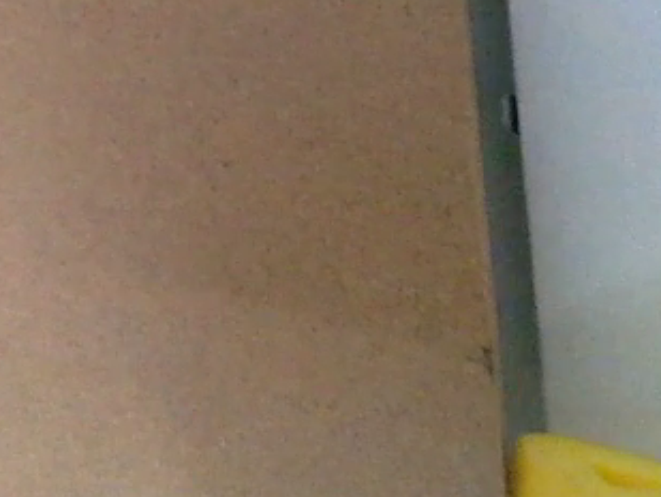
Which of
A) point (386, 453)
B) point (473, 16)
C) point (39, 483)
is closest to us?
point (473, 16)

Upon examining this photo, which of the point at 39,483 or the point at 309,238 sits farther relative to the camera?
the point at 39,483

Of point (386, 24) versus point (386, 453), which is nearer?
point (386, 24)

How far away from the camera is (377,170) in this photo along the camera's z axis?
10.5 centimetres

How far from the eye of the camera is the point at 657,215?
0.110m

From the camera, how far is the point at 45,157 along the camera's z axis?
0.126 m

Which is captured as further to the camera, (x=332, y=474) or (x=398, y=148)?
(x=332, y=474)

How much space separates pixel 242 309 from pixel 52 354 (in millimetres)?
40

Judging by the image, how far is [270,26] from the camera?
104 millimetres

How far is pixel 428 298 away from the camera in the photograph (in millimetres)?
109

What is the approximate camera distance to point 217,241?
11.8 cm

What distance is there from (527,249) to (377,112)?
2.9 cm

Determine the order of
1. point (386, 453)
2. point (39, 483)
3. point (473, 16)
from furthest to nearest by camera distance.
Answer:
point (39, 483)
point (386, 453)
point (473, 16)

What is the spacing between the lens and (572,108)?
0.109m

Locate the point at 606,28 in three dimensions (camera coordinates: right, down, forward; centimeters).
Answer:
(3.3, -2.7, 10.5)

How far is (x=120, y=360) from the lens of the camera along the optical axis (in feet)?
0.439

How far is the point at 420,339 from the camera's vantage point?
111 millimetres

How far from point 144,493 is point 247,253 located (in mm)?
51

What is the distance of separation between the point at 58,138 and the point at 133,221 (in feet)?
0.058

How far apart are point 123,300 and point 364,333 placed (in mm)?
39

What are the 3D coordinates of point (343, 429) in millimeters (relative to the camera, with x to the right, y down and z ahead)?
(1, 25, 121)

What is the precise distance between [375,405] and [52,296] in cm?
5.6

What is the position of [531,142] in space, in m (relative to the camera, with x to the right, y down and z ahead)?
(0.025, -0.014, 0.111)
